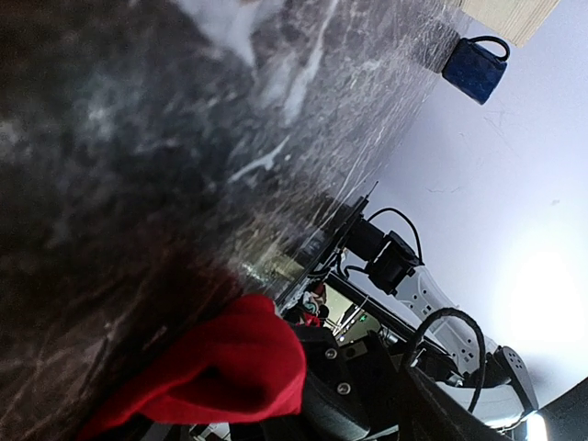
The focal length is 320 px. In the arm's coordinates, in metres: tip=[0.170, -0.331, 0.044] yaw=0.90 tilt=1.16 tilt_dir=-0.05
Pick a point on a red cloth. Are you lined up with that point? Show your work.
Red cloth: at (235, 369)
Spot straight below the gripper: (205, 321)
Offset right in the image ≈ -0.001 m
Offset up in the image ≈ 0.024 m, after correcting for the viewing angle (in raw pixels, the point is below the landing spot)
Image right, in the arm's axes = (cos(yaw), sin(yaw)) = (cos(0.90), sin(0.90)) = (0.622, 0.783)
Image up, in the arm's axes = (-sin(yaw), cos(yaw)) = (-0.783, 0.622)
Move = offset right · image right + offset up · image up = -0.001 · (0.622, 0.783) + 0.024 · (-0.783, 0.622) = (-0.019, 0.014) m
New position = tip + move = (0.170, -0.331) + (-0.019, 0.014) = (0.151, -0.317) m
Distance to move = √((-0.019)² + 0.014²) = 0.024 m
Lined up (within 0.02 m)? 0.024 ≥ 0.02, so no
